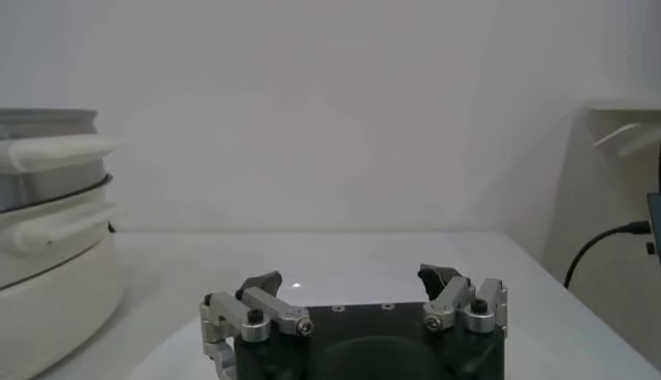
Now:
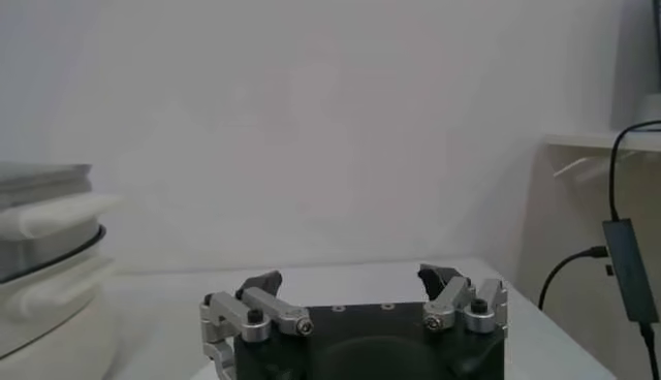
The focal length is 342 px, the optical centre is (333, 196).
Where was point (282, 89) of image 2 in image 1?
[299, 43]
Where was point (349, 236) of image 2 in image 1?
[365, 203]
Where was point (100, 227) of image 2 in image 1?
[107, 175]
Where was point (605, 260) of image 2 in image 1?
[646, 237]
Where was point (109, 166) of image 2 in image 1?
[127, 123]
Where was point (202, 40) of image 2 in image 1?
out of view
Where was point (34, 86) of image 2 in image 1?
[54, 39]
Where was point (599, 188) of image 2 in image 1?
[647, 158]
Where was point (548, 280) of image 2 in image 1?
[578, 256]
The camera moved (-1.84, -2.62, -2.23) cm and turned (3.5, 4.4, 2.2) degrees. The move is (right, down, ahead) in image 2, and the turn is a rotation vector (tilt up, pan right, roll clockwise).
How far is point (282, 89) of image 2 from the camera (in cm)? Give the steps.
Same point in image 1: (299, 43)
Lens distortion: small
With the camera's turn undone = (299, 43) rotated by (-3.5, -4.4, -2.2) degrees = (268, 68)
Disparity in y = 68 − 89 = -21 px
Pixels from centre = 68 − 196 = -128 px
Depth = (focal length × move down − pixels from centre × move ahead) / disparity = (342 × (-2.62) − (-128) × (-2.23)) / (-21) = (-896.04 − 285.44) / (-21) = -1181.48 / (-21) = 56.3 cm
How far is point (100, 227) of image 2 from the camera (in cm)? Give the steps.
Same point in image 1: (107, 175)
Lens distortion: small
With the camera's turn undone = (107, 175) rotated by (-3.5, -4.4, -2.2) degrees = (67, 205)
Disparity in x = 67 − 100 = -33 px
Pixels from centre = 67 − 333 = -266 px
Depth = (focal length × move right − pixels from centre × move ahead) / disparity = (342 × (-1.84) − (-266) × (-2.23)) / (-33) = (-629.28 − 593.18) / (-33) = -1222.46 / (-33) = 37.0 cm
